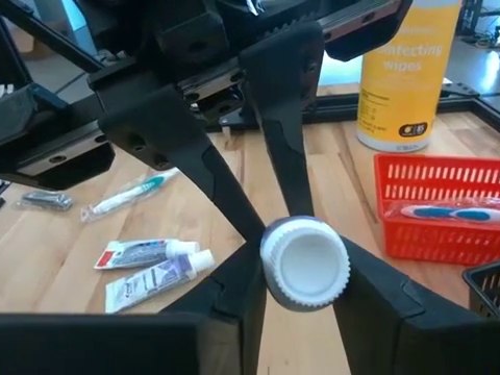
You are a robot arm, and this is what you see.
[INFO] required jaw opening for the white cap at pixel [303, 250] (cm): 2
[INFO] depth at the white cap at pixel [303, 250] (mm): 83
